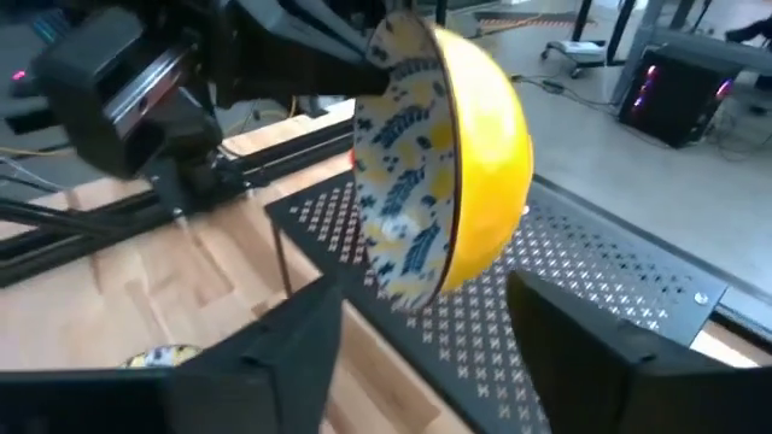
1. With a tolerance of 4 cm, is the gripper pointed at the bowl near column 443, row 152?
yes
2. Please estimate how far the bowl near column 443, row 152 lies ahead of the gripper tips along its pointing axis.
10.4 cm
